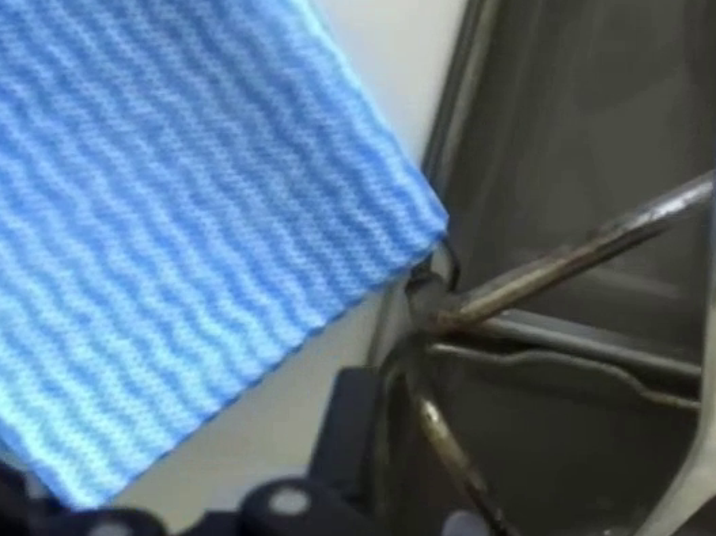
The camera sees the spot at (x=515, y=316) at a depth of 0.26 m.
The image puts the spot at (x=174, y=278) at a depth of 0.24 m.
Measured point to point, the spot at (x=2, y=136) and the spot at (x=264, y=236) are 0.06 m apart.
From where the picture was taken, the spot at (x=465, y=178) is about 0.25 m away.
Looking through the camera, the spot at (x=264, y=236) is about 0.24 m away.
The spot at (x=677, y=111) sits 0.25 m from the camera.
